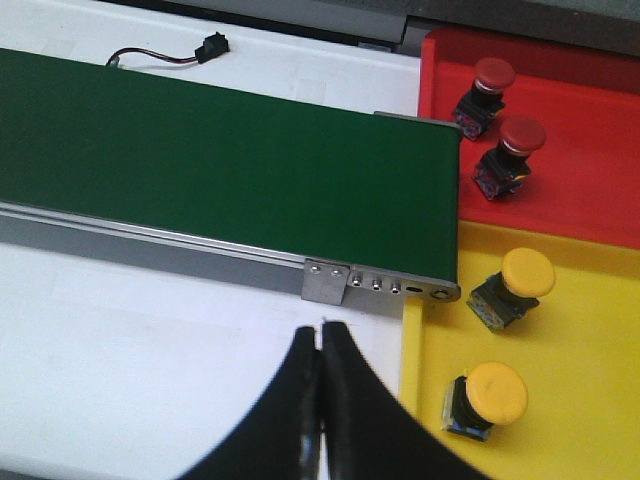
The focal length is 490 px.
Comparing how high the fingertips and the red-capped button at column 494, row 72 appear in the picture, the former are lower.
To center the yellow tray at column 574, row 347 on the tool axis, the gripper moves 20.3 centimeters right and 16.0 centimeters down.
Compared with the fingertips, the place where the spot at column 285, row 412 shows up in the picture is lower.
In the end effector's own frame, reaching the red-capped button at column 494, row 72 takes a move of 15.7 centimeters right, 4.5 centimeters up and 37.9 centimeters forward.
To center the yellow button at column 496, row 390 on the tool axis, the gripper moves 10.6 centimeters right and 12.9 centimeters down.
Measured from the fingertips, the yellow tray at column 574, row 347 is 35.7 centimeters away.
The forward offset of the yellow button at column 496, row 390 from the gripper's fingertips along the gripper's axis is 15.3 centimeters.
